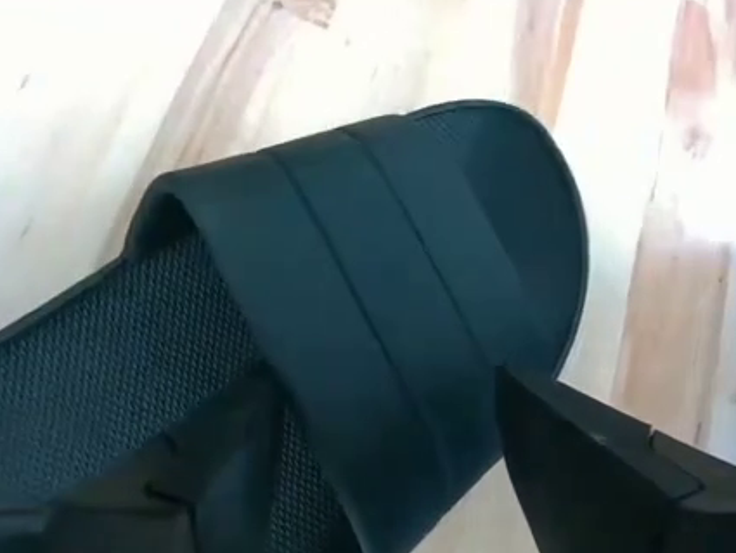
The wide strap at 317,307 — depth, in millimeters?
about 106 mm
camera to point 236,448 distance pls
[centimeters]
about 7.2 cm
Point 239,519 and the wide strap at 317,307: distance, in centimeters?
about 4.2 cm
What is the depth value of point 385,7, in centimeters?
about 19.5 cm
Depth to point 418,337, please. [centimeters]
about 11.0 cm
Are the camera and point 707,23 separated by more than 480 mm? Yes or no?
no
